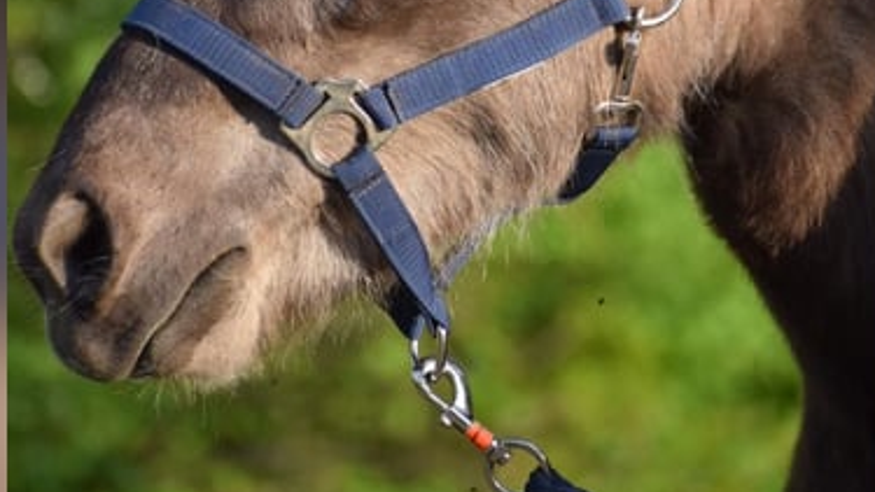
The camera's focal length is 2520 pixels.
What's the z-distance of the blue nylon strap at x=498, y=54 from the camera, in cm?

134.4 centimetres

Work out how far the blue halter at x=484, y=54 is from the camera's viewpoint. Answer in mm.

1344 millimetres

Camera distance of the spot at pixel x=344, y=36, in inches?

52.9 inches

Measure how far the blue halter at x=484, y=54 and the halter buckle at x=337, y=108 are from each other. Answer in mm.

83 millimetres

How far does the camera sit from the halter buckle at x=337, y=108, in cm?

133.7 centimetres

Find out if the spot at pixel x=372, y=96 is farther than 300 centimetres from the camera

no

